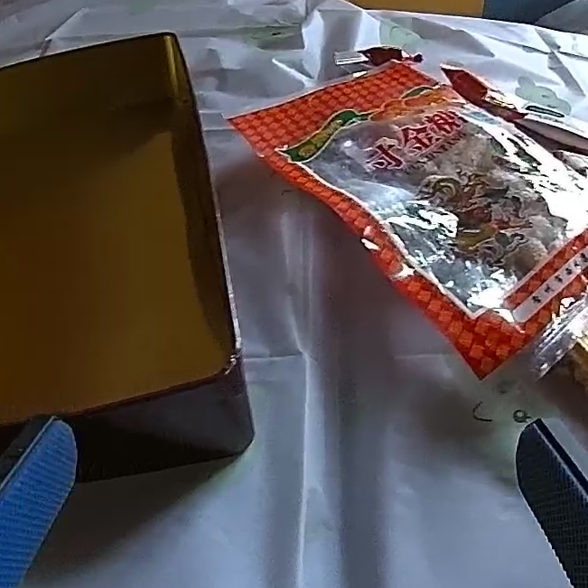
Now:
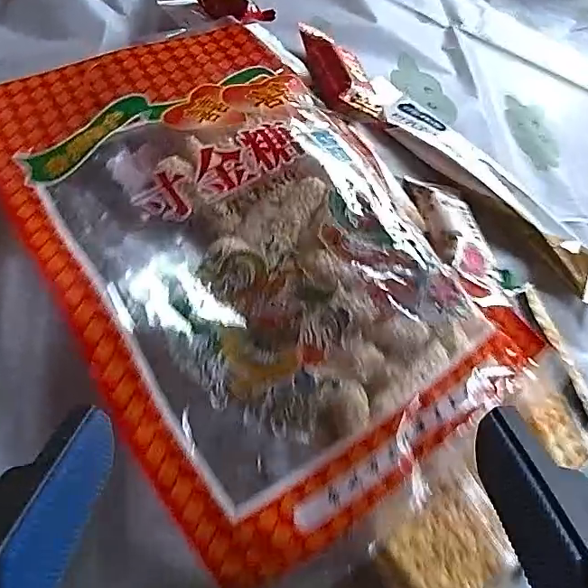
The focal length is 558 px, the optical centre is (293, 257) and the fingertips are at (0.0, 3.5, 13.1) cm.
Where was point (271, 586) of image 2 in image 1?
[505, 365]
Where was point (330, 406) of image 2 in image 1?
[521, 250]
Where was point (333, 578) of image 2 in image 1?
[547, 361]
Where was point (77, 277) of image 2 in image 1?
[340, 202]
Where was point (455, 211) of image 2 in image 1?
[583, 160]
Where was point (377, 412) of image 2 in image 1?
[552, 249]
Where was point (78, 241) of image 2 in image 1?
[335, 185]
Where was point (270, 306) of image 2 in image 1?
[469, 205]
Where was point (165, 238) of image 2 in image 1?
[391, 179]
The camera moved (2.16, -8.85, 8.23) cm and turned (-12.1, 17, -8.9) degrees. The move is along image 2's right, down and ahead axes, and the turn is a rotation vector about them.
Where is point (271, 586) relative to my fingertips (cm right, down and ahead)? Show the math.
Same point in image 1: (505, 365)
Lens distortion: too large to triangulate
Depth ≈ 13.9 cm
Right of the camera ≈ -0.6 cm
Down from the camera ≈ 9.4 cm
Offset = (right, down, depth) - fingertips = (-0.6, 9.4, 13.9) - (0.0, 3.5, 13.1) = (-0.6, 5.9, 0.8) cm
Between the fingers? no
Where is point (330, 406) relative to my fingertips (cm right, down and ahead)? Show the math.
Same point in image 1: (521, 250)
Lens distortion: large, but it mostly cancels out here
With the camera's turn undone = (521, 250) rotated by (12.1, -17, 8.9) degrees = (354, 156)
Disparity in y = 156 - 406 = -250 px
Pixels from centre = 156 - 257 = -101 px
Depth = (focal length · move down - pixels from centre · move ahead) / disparity = (558 · (-8.85) - (-101) · 8.23) / (-250) = (-4938.3 - (-831.23)) / (-250) = -4107.07 / (-250) = 16.4 cm
Right of the camera = (x - centre x) · depth / focal length = (330 - 293) · 16.4 / 558 = 1.1 cm
Down from the camera = (y - centre y) · depth / focal length = (406 - 257) · 16.4 / 558 = 4.4 cm
Offset = (right, down, depth) - fingertips = (1.1, 4.4, 16.4) - (0.0, 3.5, 13.1) = (1.1, 0.9, 3.3) cm
Between the fingers? no
